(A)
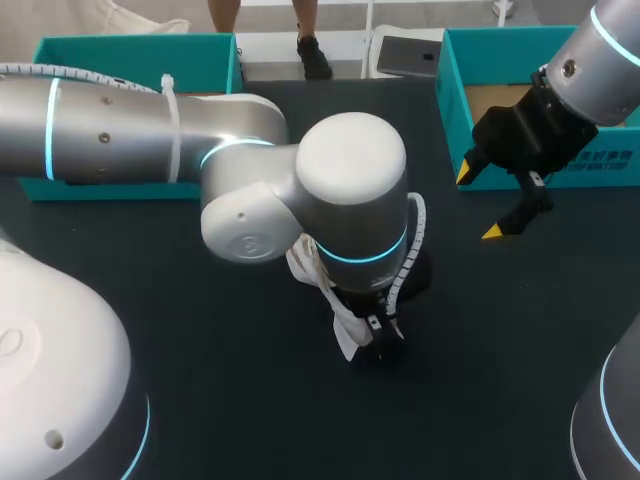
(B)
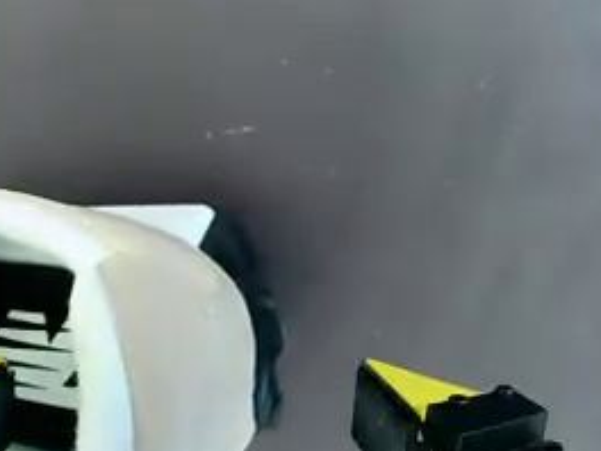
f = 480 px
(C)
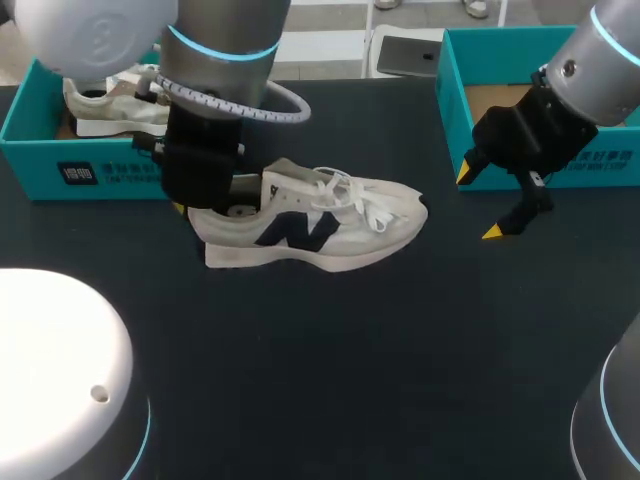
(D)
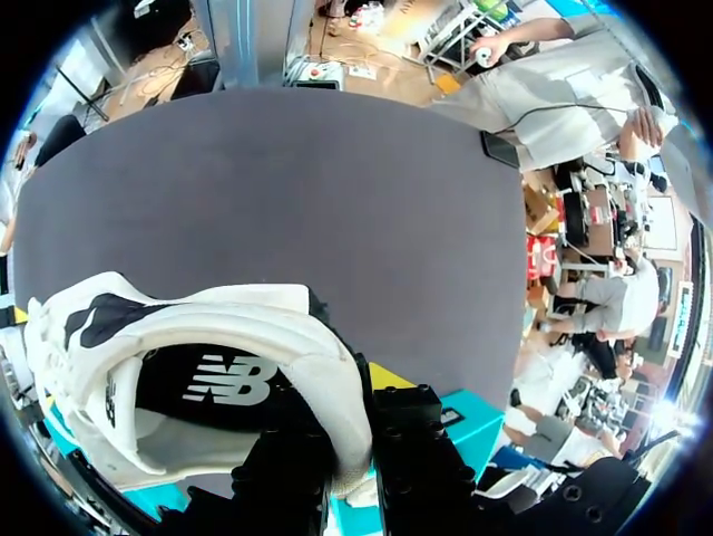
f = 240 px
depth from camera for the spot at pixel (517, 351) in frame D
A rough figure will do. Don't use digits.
five hundred forty-eight millimetres

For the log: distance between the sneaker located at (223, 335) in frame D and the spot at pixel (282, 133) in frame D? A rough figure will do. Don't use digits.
three hundred seventy-six millimetres

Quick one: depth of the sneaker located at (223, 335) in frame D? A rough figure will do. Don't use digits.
sixty-eight millimetres

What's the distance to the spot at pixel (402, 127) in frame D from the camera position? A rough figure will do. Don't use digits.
three hundred ninety-seven millimetres

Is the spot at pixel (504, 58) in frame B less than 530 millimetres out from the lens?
yes

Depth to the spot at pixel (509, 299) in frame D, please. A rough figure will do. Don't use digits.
five hundred twelve millimetres

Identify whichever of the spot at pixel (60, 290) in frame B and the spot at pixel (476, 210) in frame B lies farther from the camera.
the spot at pixel (476, 210) in frame B

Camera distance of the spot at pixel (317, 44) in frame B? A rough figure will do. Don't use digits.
one hundred ninety-four millimetres

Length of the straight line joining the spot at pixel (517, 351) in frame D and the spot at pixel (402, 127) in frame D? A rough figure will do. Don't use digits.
six hundred sixty-five millimetres

